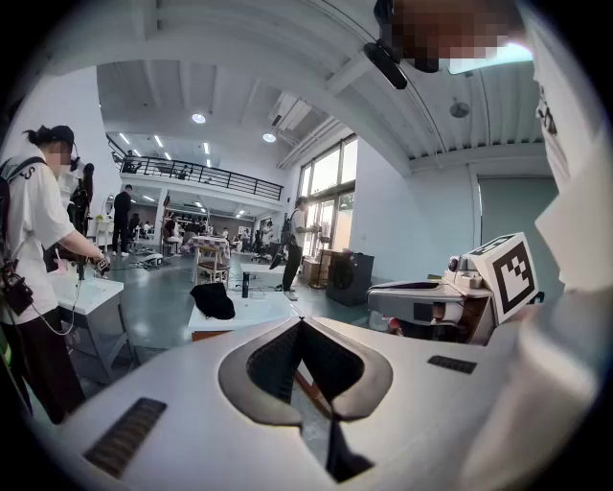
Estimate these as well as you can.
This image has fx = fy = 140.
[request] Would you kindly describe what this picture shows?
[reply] A wide fisheye view past a gripper's dark jaws shows a bright, high-ceilinged room with several people standing around, white tables, tall windows and a railed upper level.
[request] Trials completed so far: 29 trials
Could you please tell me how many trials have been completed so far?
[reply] So far, 29 trials have been completed.
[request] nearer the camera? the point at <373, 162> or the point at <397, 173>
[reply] point at <397, 173>
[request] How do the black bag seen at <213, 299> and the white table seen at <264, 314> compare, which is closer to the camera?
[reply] black bag
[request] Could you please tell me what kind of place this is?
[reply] A large indoor workshop or lab
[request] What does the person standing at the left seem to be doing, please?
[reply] Working with hands over a white table
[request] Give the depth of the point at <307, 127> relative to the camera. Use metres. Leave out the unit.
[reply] 4.48
